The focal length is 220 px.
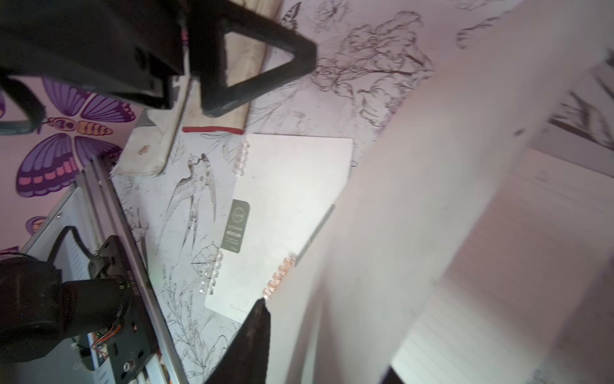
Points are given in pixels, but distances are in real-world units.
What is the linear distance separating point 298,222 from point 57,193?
56.8 centimetres

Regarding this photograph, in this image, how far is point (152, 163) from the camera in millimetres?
374

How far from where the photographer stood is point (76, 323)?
261mm

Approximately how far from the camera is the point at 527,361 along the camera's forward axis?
0.155m

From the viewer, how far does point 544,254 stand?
166 mm

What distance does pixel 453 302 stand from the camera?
17.9 cm

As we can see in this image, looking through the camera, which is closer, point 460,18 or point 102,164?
point 460,18

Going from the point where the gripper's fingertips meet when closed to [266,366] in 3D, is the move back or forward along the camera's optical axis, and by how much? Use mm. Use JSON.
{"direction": "back", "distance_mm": 20}

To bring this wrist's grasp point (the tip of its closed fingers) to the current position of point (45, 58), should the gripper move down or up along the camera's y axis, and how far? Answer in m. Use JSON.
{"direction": "up", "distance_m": 0.077}

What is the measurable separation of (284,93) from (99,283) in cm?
35.4

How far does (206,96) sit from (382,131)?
183 millimetres

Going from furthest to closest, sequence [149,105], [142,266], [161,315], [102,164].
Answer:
[102,164] > [142,266] > [161,315] > [149,105]

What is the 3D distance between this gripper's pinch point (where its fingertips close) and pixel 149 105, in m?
0.126

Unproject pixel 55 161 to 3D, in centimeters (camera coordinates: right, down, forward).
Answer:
(-49.4, -4.9, 43.2)

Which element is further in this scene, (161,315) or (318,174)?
(161,315)

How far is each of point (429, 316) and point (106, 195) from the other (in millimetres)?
543

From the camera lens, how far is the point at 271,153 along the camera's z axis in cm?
28.7

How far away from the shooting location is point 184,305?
282 mm

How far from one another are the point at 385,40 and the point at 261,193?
0.771ft

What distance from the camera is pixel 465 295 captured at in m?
0.178

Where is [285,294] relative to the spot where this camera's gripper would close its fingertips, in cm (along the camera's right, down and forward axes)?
(-1.8, 5.6, 13.9)

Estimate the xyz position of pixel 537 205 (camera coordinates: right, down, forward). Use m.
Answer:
(0.191, 0.013, 0.174)

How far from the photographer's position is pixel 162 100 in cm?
12.2

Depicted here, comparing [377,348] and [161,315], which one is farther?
[161,315]

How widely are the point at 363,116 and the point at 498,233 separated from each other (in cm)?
16.3

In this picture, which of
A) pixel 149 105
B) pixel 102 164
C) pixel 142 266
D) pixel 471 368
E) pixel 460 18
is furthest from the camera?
pixel 102 164

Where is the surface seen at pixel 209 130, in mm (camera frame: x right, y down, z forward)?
(-144, -85, 340)
